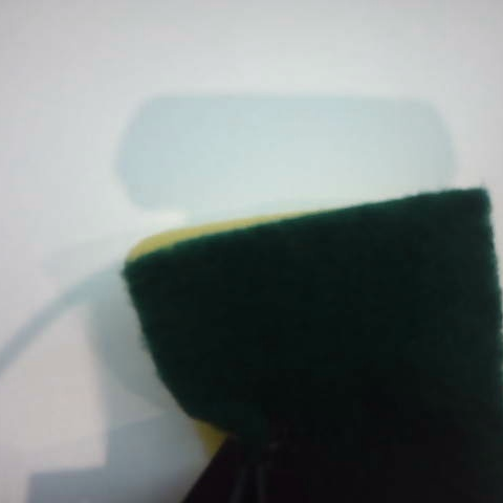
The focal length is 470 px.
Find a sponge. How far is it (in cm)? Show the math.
Location: (337, 332)
Endpoints: (303, 214), (334, 466)
Span in the image = sqrt((334 - 303)**2 + (466 - 214)**2) = 254 px
True span ~ 4.9 cm
Depth = focal length * true span / span in the image = 470 * 4.9 / 254 = 9.1 cm
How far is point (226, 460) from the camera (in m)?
0.08
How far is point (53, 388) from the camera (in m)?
0.10
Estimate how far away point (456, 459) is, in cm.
9.8
